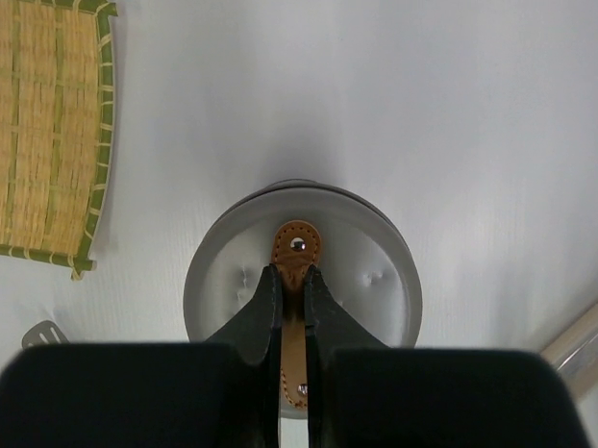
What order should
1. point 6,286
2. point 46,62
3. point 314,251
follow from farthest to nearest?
point 6,286 → point 46,62 → point 314,251

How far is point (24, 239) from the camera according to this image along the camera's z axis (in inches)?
12.37

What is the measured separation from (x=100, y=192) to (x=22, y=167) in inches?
2.71

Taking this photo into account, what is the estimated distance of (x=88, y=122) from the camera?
30.3 centimetres

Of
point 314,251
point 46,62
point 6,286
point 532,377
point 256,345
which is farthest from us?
point 6,286

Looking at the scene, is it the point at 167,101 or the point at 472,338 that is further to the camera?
the point at 472,338

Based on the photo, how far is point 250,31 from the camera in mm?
301

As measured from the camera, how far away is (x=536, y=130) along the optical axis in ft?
1.050

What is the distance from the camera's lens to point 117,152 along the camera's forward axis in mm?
313

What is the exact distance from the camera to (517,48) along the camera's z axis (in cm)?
30.9

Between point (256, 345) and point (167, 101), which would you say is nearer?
point (256, 345)

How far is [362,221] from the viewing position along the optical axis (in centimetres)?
15.9

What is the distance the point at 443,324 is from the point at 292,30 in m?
0.290

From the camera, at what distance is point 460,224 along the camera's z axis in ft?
1.086

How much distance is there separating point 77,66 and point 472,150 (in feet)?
1.088

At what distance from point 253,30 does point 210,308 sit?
0.778 ft

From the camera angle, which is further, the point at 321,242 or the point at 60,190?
the point at 60,190

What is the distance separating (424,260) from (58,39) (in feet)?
1.152

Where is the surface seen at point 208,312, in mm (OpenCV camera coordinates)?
(-39, 39, 162)

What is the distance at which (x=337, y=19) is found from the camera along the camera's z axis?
302 mm

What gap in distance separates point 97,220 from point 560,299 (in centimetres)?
42.0

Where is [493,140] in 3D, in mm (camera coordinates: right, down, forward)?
(168, -72, 320)

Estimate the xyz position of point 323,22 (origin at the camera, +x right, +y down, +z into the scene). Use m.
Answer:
(0.020, -0.162, 0.302)
